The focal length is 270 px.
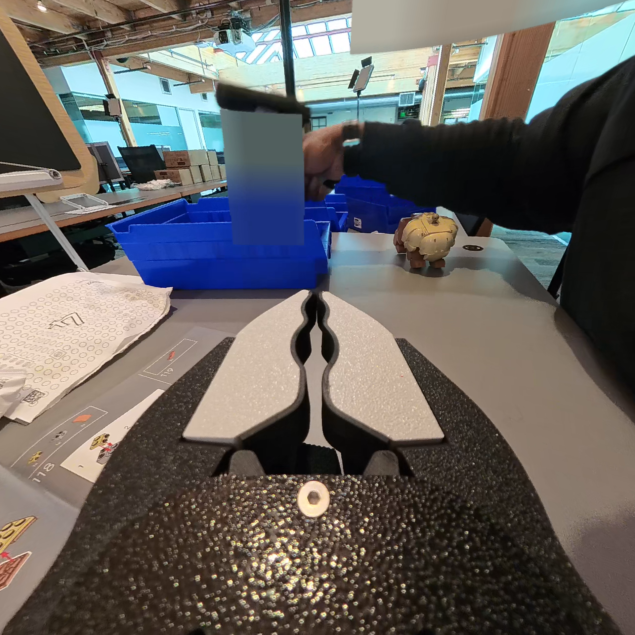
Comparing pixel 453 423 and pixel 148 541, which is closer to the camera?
pixel 148 541

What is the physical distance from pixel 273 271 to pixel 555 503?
348 mm

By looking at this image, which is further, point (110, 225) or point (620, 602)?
point (110, 225)

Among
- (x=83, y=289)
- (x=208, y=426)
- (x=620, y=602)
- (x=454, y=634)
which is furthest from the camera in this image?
(x=83, y=289)

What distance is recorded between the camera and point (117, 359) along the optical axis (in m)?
0.280

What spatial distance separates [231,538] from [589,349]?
35.4cm

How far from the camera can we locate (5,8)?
413.0 cm

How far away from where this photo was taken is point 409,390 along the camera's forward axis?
0.246ft

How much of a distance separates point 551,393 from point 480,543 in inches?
9.57

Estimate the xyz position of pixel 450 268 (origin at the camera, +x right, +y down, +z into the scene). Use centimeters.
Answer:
(22.0, -8.2, 43.9)

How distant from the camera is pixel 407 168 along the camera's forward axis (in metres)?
0.385

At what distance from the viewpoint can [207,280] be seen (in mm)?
397

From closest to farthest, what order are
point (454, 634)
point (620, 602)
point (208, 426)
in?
point (454, 634), point (208, 426), point (620, 602)

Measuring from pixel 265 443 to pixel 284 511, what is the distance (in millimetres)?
21

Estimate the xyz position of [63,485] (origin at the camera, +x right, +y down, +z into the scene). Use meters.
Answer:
(-0.158, 0.104, 0.165)

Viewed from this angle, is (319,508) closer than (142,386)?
Yes

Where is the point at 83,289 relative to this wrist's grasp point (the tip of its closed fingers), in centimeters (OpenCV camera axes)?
(-30.1, -2.5, 20.2)

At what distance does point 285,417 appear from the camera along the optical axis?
0.221 ft

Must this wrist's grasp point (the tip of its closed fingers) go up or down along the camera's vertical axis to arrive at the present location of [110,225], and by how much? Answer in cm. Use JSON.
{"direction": "up", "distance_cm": 11.1}

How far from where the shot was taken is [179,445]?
0.061 metres

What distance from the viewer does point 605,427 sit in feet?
0.628

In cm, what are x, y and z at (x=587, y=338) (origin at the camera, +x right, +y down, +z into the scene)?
(27.9, 2.2, 27.5)

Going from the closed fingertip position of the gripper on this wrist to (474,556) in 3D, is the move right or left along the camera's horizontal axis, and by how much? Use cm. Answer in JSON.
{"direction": "right", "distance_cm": 2.6}

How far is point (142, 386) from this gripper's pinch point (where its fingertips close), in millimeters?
201

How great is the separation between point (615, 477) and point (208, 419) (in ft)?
0.798

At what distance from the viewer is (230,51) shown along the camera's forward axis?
4827 millimetres

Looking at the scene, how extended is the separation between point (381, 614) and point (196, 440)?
47 millimetres
